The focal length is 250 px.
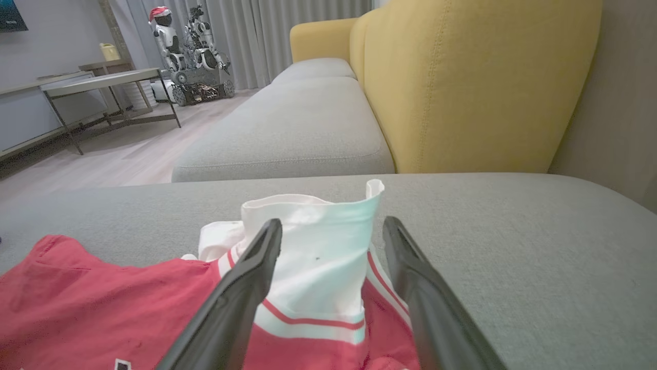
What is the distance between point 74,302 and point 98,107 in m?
2.965

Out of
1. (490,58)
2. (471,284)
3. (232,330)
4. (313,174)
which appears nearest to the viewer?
(232,330)

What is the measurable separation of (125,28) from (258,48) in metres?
1.574

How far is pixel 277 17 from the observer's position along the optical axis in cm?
306.8

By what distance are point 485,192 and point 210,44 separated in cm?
347.9

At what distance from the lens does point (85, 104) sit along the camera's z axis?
210.7cm

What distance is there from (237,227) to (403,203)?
0.207 m

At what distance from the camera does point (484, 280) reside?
0.728 feet

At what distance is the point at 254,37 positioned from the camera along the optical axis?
10.454ft

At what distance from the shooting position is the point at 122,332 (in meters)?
0.175

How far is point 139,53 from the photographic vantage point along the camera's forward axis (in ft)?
10.385

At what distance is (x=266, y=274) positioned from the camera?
3.42 inches

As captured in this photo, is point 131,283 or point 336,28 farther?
point 336,28

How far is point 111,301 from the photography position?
186mm

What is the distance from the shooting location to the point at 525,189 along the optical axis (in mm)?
352

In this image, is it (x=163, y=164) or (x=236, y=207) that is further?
(x=163, y=164)

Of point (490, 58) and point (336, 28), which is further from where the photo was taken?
point (336, 28)

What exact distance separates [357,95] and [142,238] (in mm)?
929

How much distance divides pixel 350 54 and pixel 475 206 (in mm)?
2382

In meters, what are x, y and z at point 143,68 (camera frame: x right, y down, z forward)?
(-2.431, -1.817, 3.230)

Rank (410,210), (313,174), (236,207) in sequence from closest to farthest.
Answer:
(410,210) < (236,207) < (313,174)

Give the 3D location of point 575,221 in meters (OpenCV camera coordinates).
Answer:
(0.287, 0.018, 0.284)

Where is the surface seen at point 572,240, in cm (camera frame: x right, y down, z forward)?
(25.6, 3.6, 25.7)
